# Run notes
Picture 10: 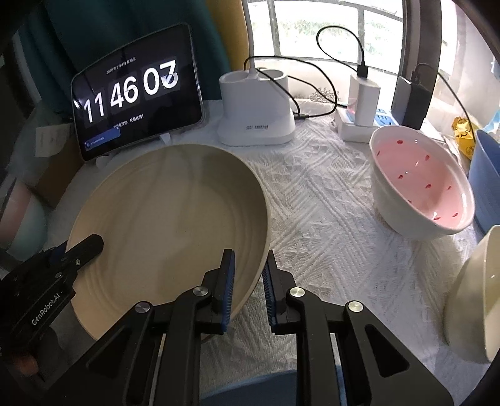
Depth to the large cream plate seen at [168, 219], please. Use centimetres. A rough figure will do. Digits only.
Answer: 16
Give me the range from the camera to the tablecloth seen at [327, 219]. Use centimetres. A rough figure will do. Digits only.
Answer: 16
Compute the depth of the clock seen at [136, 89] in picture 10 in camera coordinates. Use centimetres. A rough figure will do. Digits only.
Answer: 22
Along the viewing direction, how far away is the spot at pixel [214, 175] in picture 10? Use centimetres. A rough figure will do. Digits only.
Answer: 17
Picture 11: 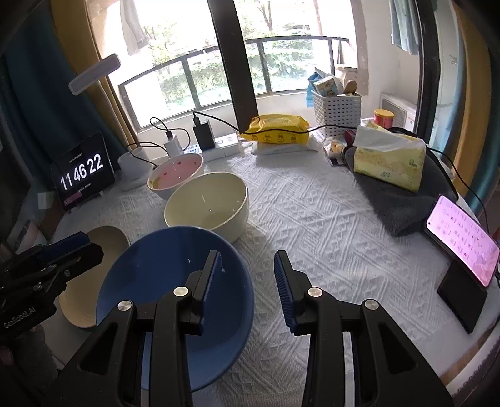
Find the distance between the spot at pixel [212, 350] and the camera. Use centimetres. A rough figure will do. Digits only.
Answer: 16
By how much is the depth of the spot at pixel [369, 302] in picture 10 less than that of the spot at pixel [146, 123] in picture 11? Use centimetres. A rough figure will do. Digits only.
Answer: 170
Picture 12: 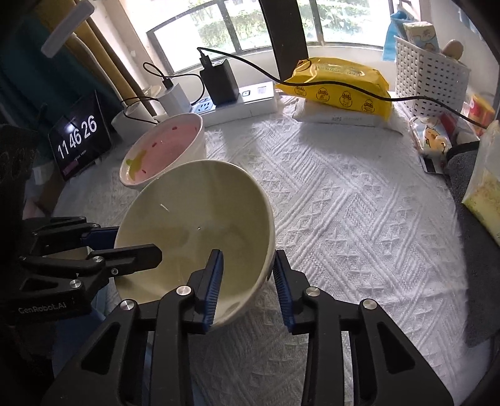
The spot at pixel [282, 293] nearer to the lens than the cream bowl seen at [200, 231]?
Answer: Yep
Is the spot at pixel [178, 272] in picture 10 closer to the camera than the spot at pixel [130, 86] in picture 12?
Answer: Yep
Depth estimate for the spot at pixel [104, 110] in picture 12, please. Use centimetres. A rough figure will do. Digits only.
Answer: 33
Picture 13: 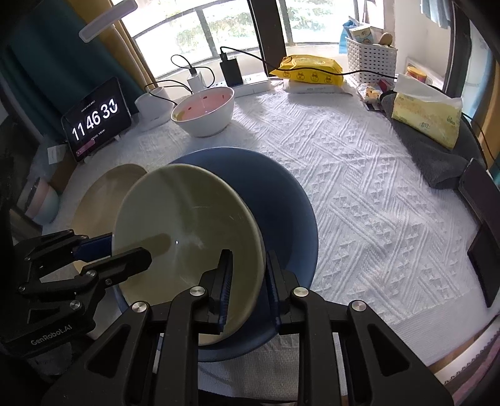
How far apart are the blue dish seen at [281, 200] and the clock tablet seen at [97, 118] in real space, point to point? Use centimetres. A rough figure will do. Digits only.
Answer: 58
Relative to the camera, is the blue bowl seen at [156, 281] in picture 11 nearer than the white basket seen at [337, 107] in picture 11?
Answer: Yep
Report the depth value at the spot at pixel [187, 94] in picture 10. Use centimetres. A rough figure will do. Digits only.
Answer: 23
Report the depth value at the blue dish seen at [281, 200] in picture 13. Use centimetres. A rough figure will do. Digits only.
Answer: 14
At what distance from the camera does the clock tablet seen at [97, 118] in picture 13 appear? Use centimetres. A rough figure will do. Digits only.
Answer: 39
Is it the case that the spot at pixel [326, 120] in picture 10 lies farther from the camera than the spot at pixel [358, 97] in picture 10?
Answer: Yep
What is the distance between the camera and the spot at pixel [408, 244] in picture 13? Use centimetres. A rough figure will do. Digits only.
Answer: 15
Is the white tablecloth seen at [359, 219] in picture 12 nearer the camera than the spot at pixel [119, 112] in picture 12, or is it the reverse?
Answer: white tablecloth seen at [359, 219] in picture 12
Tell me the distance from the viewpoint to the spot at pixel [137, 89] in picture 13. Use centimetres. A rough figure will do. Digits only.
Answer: 41
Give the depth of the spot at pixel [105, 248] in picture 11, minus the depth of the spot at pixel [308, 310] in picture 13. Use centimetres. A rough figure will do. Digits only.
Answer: 22
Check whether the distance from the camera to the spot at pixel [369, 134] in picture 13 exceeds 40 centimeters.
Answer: Nope
